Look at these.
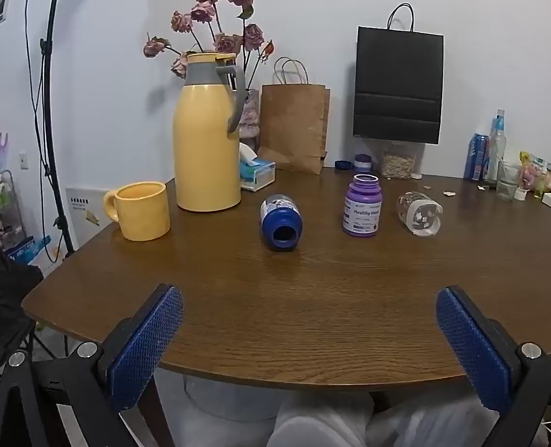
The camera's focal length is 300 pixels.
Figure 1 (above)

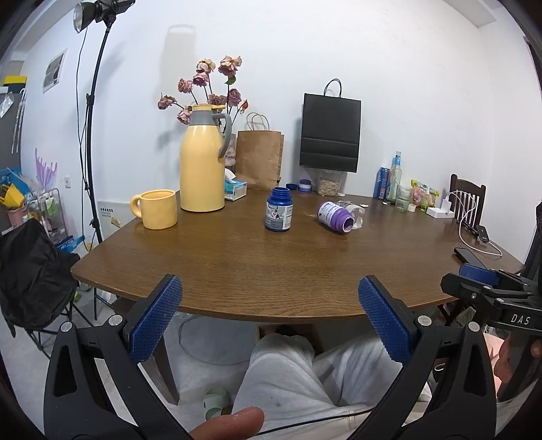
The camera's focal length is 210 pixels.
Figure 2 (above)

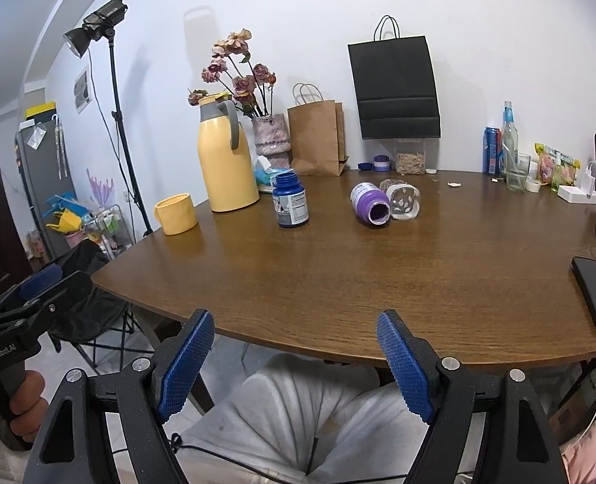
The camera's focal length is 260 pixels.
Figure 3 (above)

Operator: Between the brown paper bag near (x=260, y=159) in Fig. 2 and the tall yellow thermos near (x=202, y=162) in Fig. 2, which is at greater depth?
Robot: the brown paper bag
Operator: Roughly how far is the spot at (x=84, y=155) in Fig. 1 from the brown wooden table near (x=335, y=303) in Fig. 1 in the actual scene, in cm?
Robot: 121.1 centimetres
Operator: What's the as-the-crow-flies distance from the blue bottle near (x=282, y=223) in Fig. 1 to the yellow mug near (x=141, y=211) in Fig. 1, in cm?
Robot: 22.7 centimetres
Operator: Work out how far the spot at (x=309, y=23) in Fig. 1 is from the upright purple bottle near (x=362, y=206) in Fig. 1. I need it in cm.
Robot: 66.7 centimetres
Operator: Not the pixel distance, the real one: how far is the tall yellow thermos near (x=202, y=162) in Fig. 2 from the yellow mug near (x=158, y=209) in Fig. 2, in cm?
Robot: 17.6 centimetres
